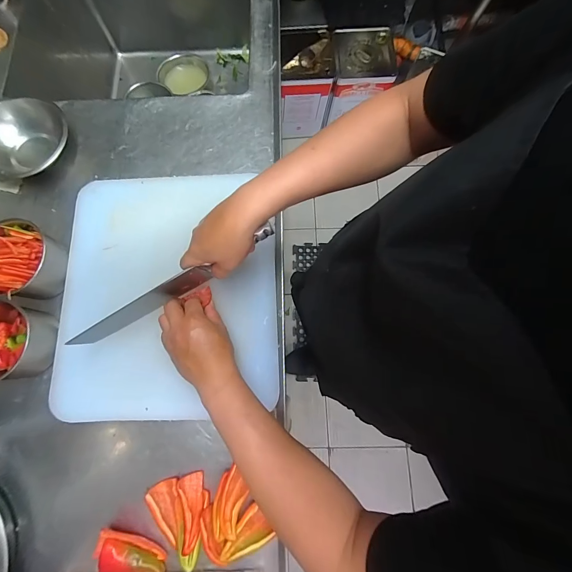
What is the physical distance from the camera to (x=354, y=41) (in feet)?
3.867

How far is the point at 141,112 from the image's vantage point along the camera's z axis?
579mm

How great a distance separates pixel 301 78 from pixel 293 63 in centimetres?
6.8

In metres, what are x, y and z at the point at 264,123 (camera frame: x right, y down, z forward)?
(-0.042, -0.316, 0.580)

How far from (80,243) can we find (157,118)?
0.285 meters

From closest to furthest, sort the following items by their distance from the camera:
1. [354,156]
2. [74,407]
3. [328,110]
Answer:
[354,156] < [74,407] < [328,110]

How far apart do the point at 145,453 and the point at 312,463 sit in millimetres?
282

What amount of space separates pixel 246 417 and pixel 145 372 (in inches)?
8.00

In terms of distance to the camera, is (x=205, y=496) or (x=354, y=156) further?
(x=205, y=496)

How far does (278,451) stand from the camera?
0.347 metres

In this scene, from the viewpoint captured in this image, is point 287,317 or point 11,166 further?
point 287,317

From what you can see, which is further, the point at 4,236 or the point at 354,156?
the point at 4,236

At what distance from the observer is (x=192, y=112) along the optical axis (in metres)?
0.578

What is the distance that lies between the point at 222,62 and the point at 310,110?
443 mm

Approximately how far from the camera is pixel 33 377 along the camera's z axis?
0.481 meters

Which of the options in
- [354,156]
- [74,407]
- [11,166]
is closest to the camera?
[354,156]

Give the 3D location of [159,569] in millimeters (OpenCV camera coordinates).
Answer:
(-175, 386, 442)

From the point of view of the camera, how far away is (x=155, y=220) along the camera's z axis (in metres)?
0.500

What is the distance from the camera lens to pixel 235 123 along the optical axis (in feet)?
1.911

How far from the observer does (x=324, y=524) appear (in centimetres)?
30.8

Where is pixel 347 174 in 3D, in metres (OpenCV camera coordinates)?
(0.072, -0.133, 0.366)

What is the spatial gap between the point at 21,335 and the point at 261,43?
71.0 centimetres

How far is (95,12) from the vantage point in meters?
0.855
